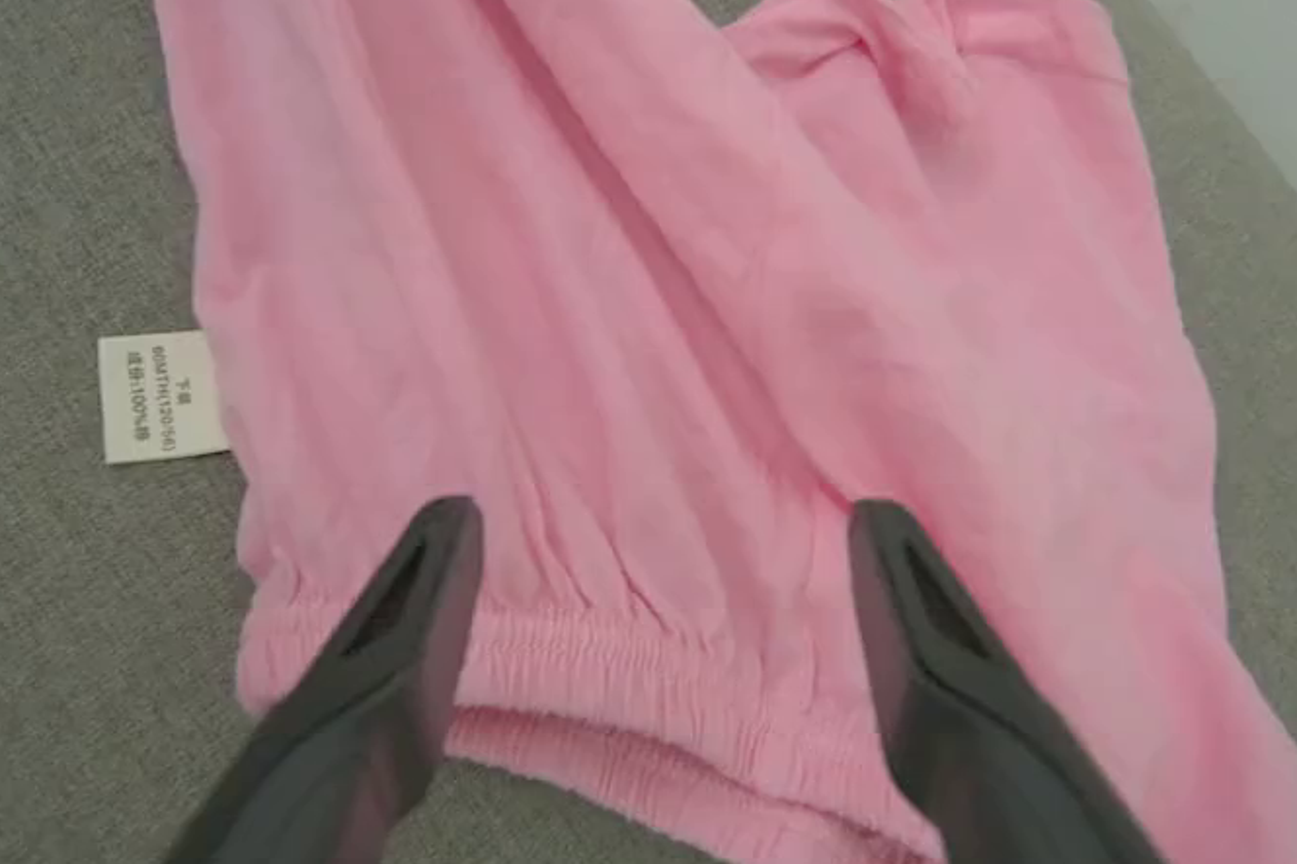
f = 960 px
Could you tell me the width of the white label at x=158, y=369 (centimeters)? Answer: 2 centimeters
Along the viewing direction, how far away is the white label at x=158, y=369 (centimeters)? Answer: 19 centimeters
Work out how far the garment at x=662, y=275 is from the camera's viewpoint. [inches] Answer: 9 inches
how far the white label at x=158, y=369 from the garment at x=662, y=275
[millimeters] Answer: 108 millimeters
